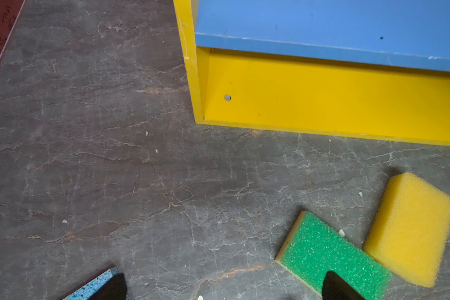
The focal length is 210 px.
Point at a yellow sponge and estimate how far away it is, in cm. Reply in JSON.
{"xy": [409, 231], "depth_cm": 24.3}
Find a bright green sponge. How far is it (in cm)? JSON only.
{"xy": [316, 251], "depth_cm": 23.7}
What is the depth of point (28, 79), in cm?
30.2
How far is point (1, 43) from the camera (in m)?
0.366
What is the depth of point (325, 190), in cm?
27.8
